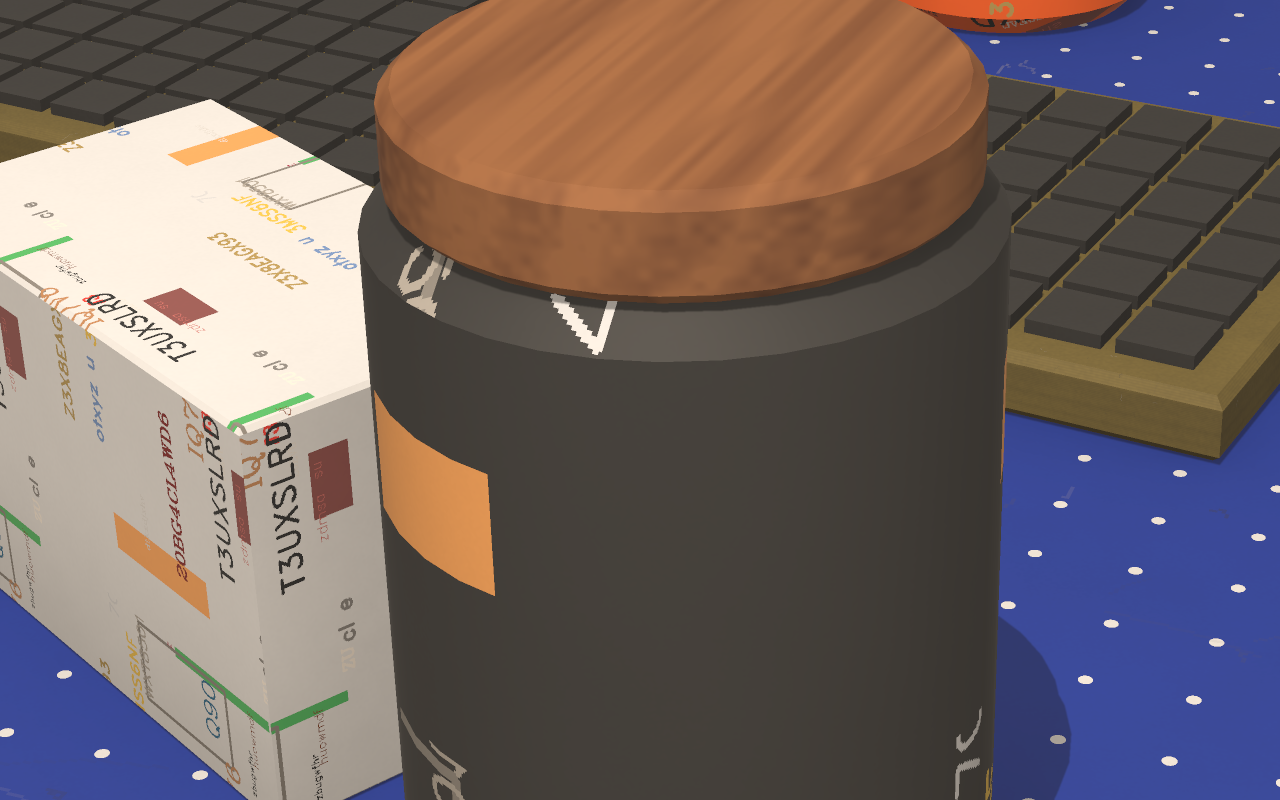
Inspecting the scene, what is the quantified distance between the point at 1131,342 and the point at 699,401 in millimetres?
228

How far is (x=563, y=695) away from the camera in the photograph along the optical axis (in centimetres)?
37.7

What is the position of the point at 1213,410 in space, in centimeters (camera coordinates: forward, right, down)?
(54.9, 10.7, 0.2)

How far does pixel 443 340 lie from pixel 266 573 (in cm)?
9.1

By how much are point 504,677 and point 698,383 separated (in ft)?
0.177

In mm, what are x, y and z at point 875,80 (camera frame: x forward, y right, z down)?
(373, 30, -41)

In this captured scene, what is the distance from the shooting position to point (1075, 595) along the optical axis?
51.6 centimetres

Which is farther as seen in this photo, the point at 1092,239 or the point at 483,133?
the point at 1092,239

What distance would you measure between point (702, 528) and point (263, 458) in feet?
0.313

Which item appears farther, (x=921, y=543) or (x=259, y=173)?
(x=259, y=173)

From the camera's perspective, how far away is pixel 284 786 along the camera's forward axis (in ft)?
1.505

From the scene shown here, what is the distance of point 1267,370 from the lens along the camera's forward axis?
22.39 inches

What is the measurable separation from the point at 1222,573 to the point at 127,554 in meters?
0.192

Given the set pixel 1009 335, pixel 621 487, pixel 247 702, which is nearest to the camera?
pixel 621 487

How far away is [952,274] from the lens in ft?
1.197

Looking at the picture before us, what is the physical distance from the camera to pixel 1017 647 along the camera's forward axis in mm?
502

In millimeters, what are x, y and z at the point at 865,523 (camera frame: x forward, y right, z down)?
(368, 28, 15)

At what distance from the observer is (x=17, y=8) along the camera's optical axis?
0.741 m

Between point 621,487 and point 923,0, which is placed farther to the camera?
point 923,0

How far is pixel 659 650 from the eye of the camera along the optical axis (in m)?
0.370

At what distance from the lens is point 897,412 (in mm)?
363

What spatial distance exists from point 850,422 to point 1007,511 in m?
0.188

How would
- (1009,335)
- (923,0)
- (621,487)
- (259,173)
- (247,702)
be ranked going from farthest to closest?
(923,0), (1009,335), (259,173), (247,702), (621,487)
